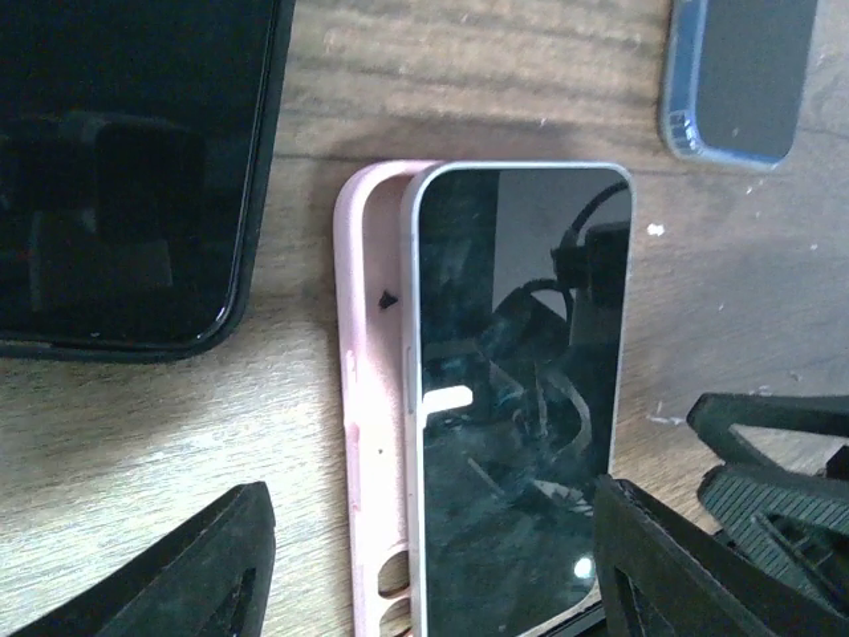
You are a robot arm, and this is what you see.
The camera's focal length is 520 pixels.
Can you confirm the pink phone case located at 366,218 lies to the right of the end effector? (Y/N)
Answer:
N
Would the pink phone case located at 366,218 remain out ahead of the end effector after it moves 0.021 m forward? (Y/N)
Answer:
Y
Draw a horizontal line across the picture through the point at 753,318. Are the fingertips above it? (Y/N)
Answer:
N.
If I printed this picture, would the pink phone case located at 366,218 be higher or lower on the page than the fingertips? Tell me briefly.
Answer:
In the picture, the pink phone case located at 366,218 appears higher than the fingertips.
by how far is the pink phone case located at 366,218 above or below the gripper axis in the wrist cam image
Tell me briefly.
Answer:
0.042 m up in the wrist view.
